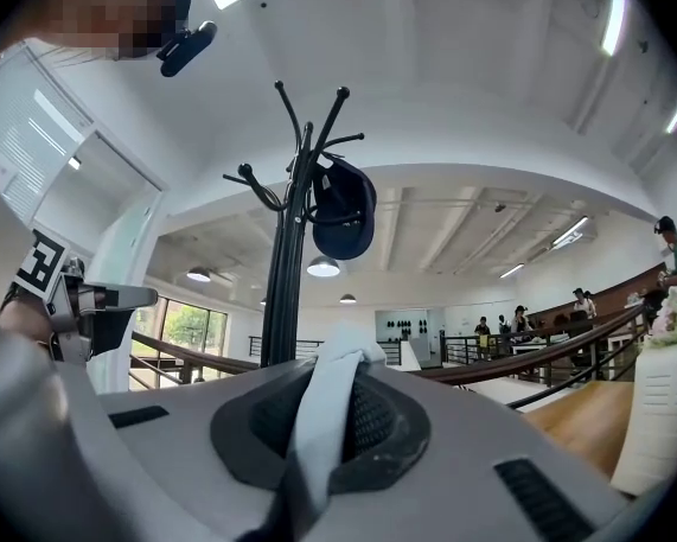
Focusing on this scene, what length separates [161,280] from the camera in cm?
306.7

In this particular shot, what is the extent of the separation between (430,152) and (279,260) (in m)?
1.31

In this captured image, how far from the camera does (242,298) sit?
449.9 centimetres

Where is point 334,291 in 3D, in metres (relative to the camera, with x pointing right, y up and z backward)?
(-0.119, -0.695, -6.119)

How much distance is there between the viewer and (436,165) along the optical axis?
0.98 meters

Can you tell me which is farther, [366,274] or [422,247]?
[366,274]

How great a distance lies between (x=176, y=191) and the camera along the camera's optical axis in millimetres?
1338

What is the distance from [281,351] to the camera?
0.23 m

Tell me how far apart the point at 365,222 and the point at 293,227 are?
13.2cm

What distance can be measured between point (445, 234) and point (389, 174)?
11.690 ft

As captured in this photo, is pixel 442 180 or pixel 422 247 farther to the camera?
pixel 422 247

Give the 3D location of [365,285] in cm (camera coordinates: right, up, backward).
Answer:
(92.5, -48.3, -602.9)

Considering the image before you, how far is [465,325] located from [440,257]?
266.9 cm

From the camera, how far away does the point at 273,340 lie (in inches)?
9.25

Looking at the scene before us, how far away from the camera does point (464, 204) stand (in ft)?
8.97

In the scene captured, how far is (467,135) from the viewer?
105.7 centimetres

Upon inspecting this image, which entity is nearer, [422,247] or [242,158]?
[242,158]
